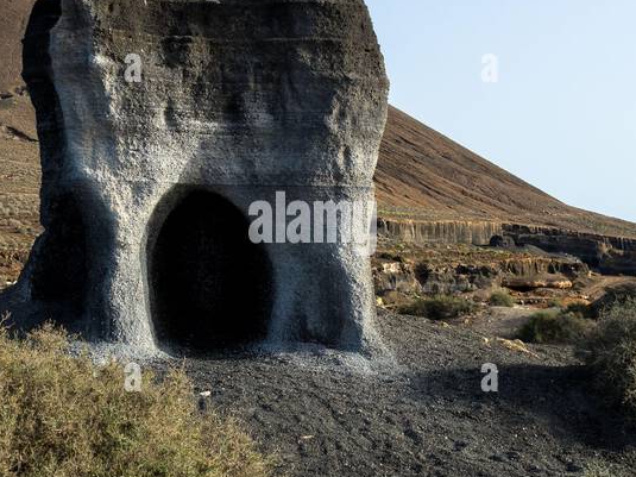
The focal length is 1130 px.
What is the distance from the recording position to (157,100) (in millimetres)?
11481

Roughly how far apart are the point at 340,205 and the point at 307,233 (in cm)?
47

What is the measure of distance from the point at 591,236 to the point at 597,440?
2297 inches

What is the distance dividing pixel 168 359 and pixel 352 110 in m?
3.30

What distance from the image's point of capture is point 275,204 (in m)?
11.9

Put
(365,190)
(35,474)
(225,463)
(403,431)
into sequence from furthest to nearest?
(365,190) > (403,431) > (225,463) > (35,474)

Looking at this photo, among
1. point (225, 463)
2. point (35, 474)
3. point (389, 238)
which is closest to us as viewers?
point (35, 474)

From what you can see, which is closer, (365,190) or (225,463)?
(225,463)

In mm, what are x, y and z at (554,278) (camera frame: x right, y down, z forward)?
(9297, 1597, 44298)

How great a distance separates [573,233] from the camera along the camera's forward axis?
68.8 meters

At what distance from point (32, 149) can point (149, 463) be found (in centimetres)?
6961

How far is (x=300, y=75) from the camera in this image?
11906mm

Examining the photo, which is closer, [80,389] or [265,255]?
[80,389]

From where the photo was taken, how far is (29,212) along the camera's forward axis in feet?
169

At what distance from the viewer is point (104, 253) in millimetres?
11320

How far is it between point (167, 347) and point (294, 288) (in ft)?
4.93

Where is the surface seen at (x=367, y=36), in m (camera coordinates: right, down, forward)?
(0.54, -2.17, 12.21)

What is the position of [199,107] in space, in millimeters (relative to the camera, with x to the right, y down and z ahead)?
(-1236, -1356, 11755)

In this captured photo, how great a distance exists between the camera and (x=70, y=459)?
20.2ft

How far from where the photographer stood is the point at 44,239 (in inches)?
518

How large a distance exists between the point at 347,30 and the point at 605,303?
560 inches

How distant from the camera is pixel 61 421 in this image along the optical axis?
6.34 meters

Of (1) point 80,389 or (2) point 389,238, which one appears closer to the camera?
(1) point 80,389
